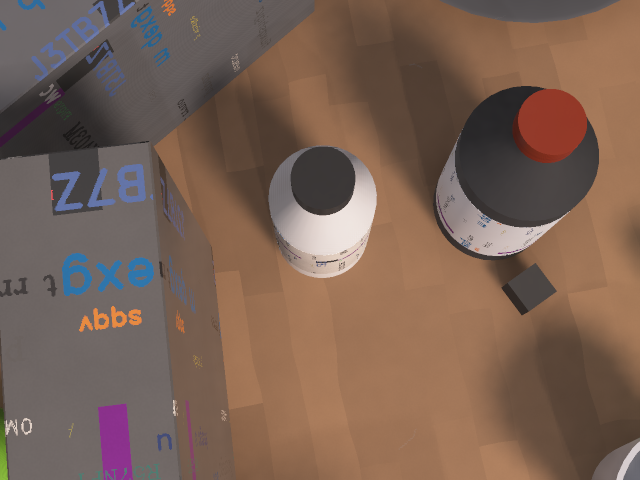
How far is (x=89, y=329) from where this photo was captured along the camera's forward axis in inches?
13.81

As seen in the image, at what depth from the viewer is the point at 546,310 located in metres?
0.570

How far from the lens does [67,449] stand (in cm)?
34.3

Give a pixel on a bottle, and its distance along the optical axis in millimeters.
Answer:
[515, 171], 449 millimeters

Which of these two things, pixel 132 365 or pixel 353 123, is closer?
pixel 132 365

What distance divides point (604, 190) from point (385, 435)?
194 millimetres

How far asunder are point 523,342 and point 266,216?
0.166 metres

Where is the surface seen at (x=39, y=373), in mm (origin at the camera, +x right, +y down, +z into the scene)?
(-99, 47, 348)

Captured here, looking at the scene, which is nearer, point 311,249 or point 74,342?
point 74,342

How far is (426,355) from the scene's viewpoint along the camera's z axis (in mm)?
565

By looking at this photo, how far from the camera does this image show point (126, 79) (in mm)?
485

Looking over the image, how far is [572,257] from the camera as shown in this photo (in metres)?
0.576

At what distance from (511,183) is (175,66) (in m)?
0.187

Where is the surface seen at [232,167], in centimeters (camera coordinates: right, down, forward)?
(-5.2, -4.3, 58.6)

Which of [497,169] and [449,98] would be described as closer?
[497,169]

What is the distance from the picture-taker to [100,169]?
362mm

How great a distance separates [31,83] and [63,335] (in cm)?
12.8

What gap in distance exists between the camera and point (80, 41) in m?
0.426
